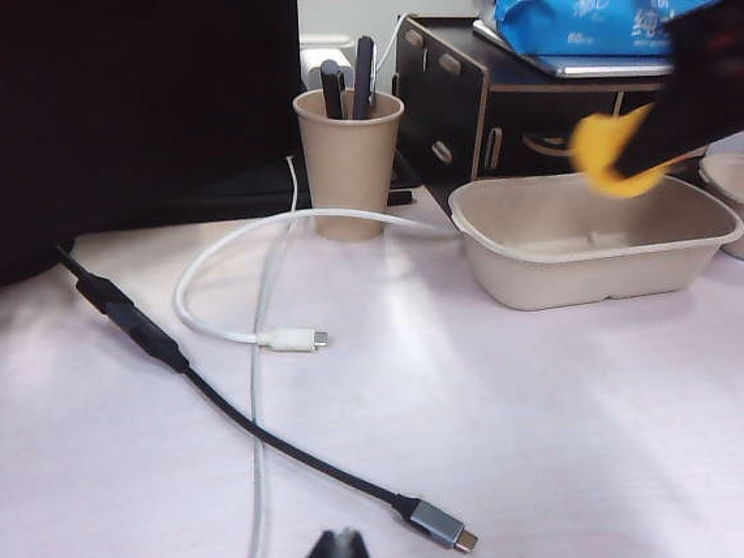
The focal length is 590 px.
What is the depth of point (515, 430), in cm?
29.2
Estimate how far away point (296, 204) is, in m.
0.467
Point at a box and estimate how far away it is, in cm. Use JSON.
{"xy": [586, 240], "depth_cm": 45.2}
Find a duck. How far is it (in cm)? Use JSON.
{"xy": [606, 146], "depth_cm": 31.9}
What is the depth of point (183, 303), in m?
0.361
